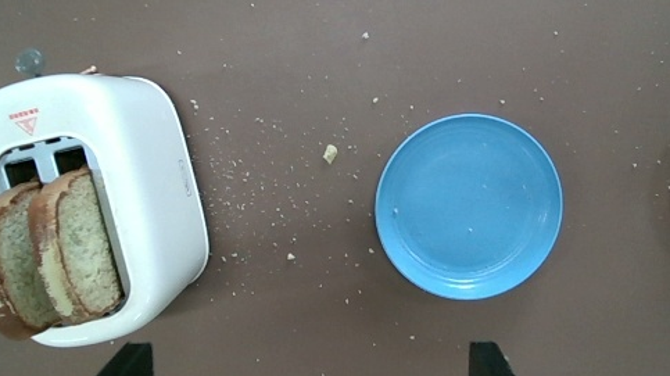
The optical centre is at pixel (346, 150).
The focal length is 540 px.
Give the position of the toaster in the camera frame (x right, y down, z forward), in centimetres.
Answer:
(-23.6, -1.9, 42.1)
